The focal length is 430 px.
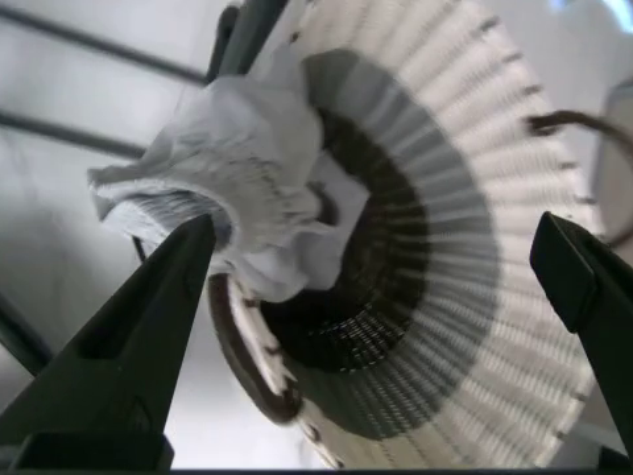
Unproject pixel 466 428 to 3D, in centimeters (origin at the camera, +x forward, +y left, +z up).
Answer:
(47.3, -17.1, -21.8)

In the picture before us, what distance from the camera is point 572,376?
0.398 metres

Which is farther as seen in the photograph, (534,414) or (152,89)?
(152,89)

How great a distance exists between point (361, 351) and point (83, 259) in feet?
1.490

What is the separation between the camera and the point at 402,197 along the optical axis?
656 millimetres

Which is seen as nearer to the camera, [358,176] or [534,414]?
[534,414]

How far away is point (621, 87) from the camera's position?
1.013m

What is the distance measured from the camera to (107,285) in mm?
674

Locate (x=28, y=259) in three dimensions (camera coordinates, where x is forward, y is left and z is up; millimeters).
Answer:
(639, 419, -32)

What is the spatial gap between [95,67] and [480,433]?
72.1 cm

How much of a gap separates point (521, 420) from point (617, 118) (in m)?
0.901

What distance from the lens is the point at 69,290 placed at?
2.156 feet

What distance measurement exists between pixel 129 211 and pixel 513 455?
0.417 m

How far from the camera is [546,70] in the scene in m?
0.941

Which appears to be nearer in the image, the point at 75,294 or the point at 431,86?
the point at 431,86

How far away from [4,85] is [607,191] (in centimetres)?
119.7

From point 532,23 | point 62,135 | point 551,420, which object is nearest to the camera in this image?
point 551,420

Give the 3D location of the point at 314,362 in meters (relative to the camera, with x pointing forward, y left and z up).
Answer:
(0.650, 0.002, -0.190)

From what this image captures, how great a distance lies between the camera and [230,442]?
746 millimetres

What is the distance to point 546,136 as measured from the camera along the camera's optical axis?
351 millimetres

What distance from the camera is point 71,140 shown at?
0.646 metres

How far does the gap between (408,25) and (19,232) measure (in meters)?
0.601

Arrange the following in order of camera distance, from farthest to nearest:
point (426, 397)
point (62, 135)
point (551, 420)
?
point (62, 135) > point (426, 397) > point (551, 420)
